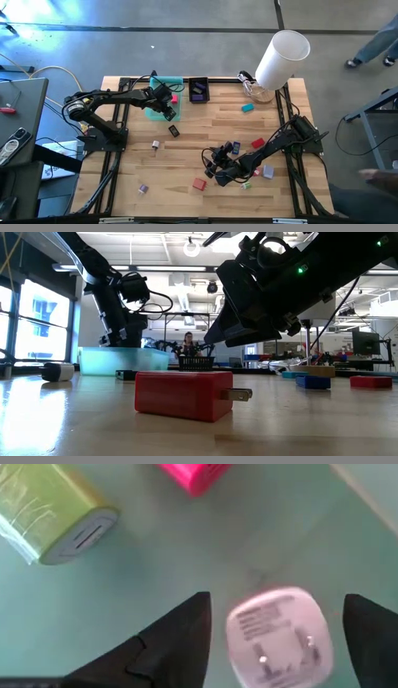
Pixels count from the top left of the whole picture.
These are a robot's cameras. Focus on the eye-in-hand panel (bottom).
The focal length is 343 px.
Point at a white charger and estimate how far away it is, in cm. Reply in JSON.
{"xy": [274, 646], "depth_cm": 10.4}
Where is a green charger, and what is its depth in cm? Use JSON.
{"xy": [38, 492], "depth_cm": 10.8}
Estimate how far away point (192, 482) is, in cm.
11.3
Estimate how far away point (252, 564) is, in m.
0.140
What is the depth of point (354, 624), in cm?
9.5
